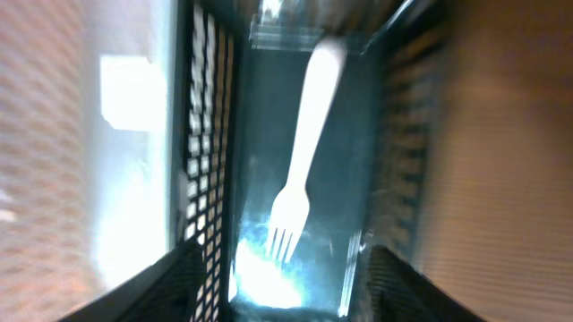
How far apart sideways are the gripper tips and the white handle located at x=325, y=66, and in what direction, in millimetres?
29 mm right
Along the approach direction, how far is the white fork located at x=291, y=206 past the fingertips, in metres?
roughly 0.118 m
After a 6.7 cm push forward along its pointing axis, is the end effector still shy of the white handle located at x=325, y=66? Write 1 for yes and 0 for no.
1
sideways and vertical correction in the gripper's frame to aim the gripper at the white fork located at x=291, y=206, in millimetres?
5 mm right and 55 mm down
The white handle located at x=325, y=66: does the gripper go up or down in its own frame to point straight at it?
up
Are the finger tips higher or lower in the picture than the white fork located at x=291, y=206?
lower
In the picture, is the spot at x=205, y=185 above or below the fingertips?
above
